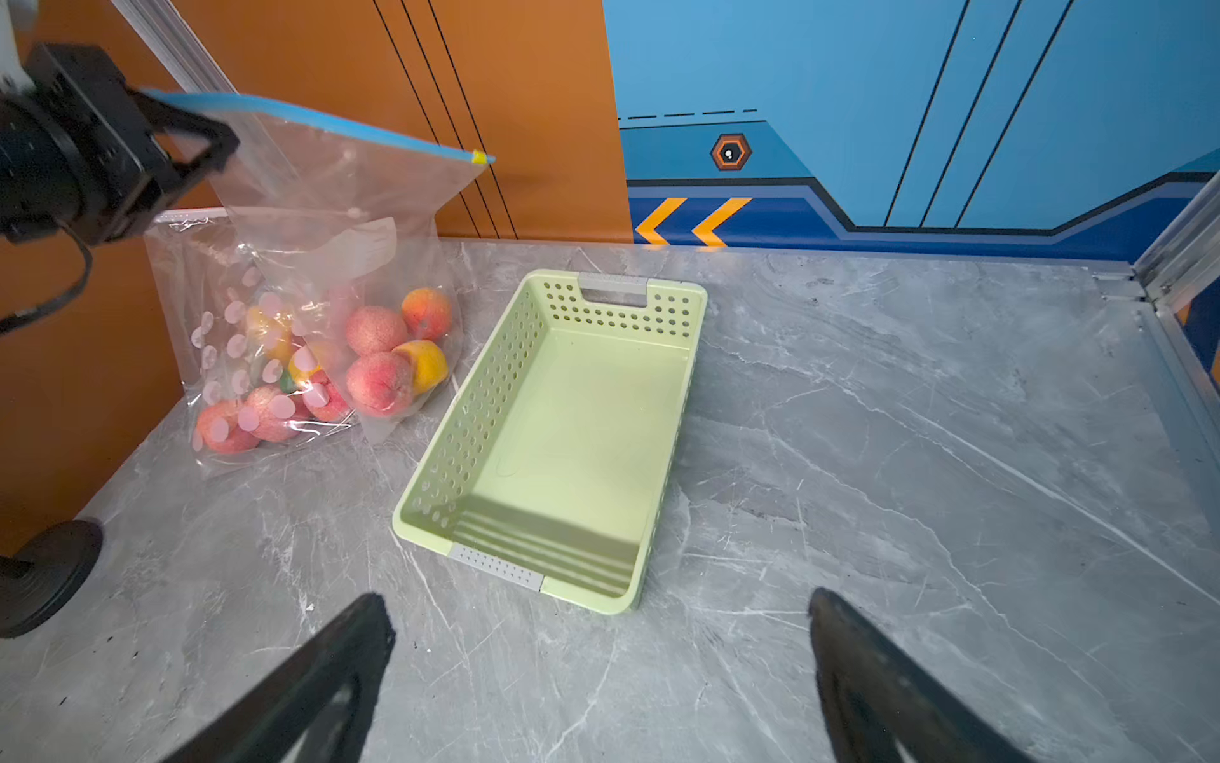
which one is shorter in length in real life, the green basket seen at 535,488 or the peach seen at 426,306?
the peach
Down or up in the picture: which way must the peach go to end up at the green basket seen at 535,488?
down
For horizontal centring in the photo, must the peach travel left or right?
right
